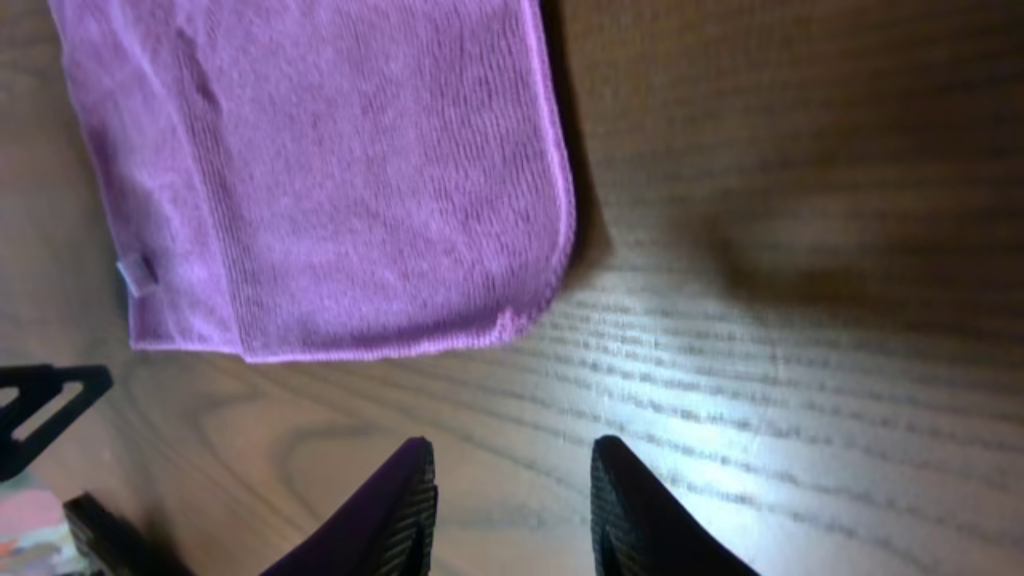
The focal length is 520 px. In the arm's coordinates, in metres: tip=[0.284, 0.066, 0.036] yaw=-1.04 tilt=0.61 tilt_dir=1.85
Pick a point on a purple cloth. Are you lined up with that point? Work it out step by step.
Purple cloth: at (325, 135)
Where the gripper would land if it went straight down: (616, 374)
Error right in the picture ≈ -0.111 m
Error up in the picture ≈ 0.059 m
Picture right, in the arm's axes = (cos(yaw), sin(yaw)) = (cos(-1.04), sin(-1.04)) = (0.506, -0.862)
Picture up, in the arm's axes = (-sin(yaw), cos(yaw)) = (0.862, 0.506)
Move = error right × picture right + error up × picture up = -0.111 × (0.506, -0.862) + 0.059 × (0.862, 0.506) = (-0.005, 0.126) m
Target = tip + move = (0.284, 0.066) + (-0.005, 0.126) = (0.279, 0.192) m
Distance to move = √((-0.005)² + 0.126²) = 0.126 m
Lined up (within 0.02 m)? 0.126 ≥ 0.02, so no
